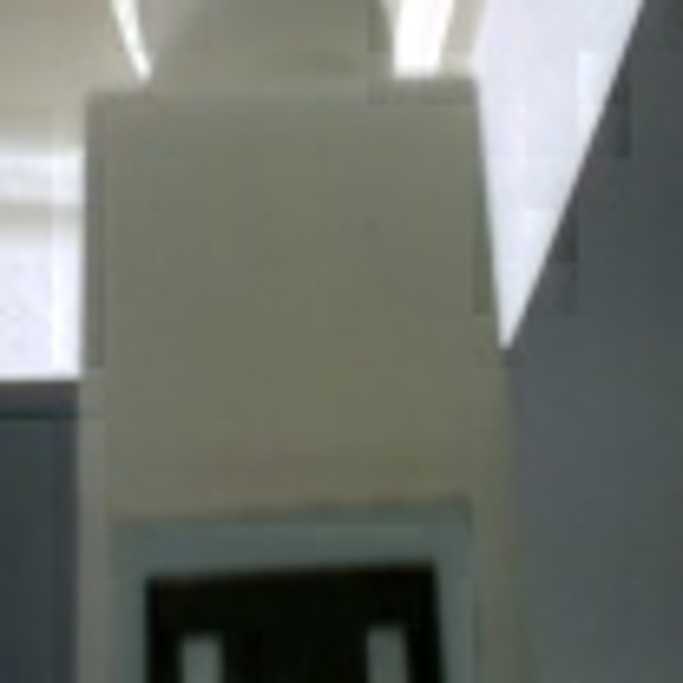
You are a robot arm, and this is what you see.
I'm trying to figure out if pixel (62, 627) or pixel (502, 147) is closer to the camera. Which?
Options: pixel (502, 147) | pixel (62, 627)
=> pixel (502, 147)
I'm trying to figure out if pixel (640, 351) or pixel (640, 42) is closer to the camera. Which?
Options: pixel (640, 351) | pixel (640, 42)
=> pixel (640, 42)
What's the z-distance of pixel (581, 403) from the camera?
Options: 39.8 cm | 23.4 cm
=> 23.4 cm
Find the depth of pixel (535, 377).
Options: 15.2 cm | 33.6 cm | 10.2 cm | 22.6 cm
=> 22.6 cm
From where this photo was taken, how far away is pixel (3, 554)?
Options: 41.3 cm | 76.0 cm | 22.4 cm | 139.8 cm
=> 22.4 cm
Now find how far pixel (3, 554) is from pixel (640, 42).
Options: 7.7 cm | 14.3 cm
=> 14.3 cm
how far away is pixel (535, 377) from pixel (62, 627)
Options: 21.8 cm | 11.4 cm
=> 11.4 cm
